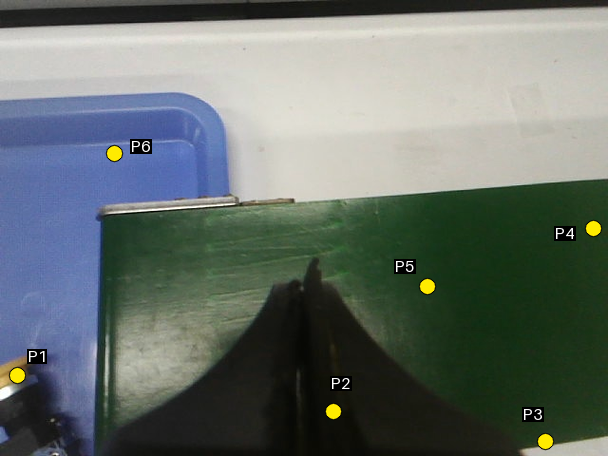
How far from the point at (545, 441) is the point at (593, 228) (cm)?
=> about 12.9 centimeters
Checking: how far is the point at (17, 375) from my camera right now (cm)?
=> about 27.1 centimeters
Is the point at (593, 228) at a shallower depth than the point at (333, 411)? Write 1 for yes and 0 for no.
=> 0
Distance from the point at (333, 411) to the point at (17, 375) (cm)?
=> about 27.1 centimeters
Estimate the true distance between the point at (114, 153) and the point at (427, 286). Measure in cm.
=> about 23.9 centimeters
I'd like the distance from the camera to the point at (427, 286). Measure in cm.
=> about 27.1 centimeters
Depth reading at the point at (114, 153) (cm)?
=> about 34.4 centimeters
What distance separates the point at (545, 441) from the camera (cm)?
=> about 25.4 centimeters
